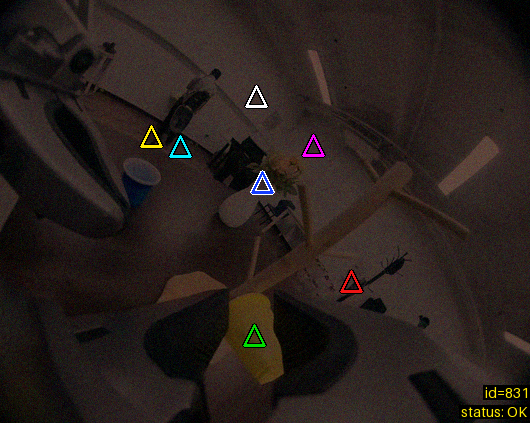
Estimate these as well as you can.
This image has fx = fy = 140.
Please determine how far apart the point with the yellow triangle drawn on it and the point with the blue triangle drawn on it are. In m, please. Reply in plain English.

Approximately 2.68 meters.

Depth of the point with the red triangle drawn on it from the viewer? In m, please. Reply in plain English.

Depth: 2.40 meters.

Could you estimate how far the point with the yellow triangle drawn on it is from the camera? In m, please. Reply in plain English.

Somewhere near 1.86 meters.

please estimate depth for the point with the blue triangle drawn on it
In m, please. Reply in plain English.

Looks like 0.42 meters.

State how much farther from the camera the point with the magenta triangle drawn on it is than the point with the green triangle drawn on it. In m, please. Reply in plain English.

My estimate is 3.61 meters.

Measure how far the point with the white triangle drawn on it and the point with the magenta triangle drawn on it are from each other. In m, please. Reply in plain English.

Approximately 1.96 meters.

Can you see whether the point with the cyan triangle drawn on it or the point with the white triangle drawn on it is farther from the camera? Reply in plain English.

It's the point with the white triangle drawn on it.

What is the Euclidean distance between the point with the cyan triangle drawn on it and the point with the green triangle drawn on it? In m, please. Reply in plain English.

~3.40 meters

